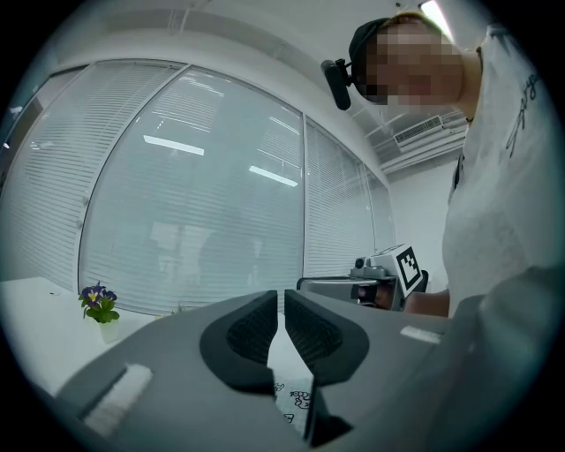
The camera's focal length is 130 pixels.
**Identify whichever of the surface at (323, 148) and the surface at (363, 146) lies farther from the camera.**
surface at (363, 146)

**For my depth test, please say which of the surface at (273, 176) and the surface at (348, 228) is the farther object.**
surface at (348, 228)

**What's the as-the-crow-flies distance from the surface at (323, 148) to the surface at (279, 101)? (in centimetres)**
57.6

**Guess how far the surface at (358, 128) is from the lens. (in centimetres)**
187.5

**Checking: how far is the surface at (279, 101) from my camera right now? (in centimetres)**
90.6

**What is the true 3D distance from the surface at (363, 146) to the surface at (348, 228)? (in centimetres)**
164.4

**the depth at the surface at (342, 274)? (in centimetres)**
92.7

